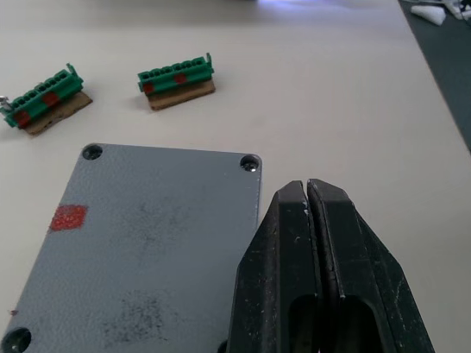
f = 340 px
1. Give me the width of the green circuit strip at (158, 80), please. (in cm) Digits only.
1.4
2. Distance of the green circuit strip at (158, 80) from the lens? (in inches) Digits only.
7.9
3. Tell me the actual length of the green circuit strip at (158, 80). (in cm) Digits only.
4.5
